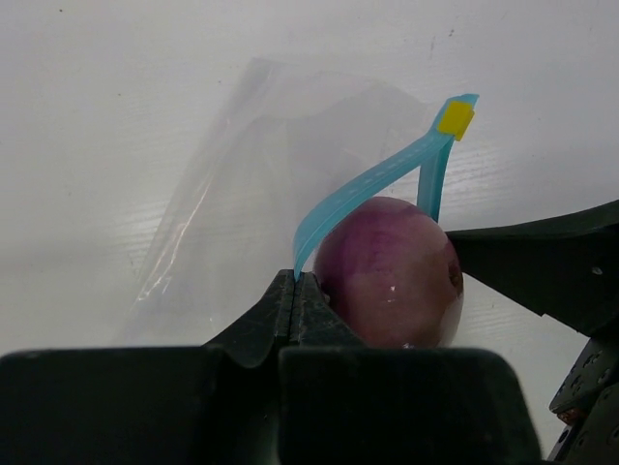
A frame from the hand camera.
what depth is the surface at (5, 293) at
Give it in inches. around 12 in
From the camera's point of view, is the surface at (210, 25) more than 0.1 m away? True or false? true
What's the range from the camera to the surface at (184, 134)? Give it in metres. around 0.29 m
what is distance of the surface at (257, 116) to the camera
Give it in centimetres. around 29 cm
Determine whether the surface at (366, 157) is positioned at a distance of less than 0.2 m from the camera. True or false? false
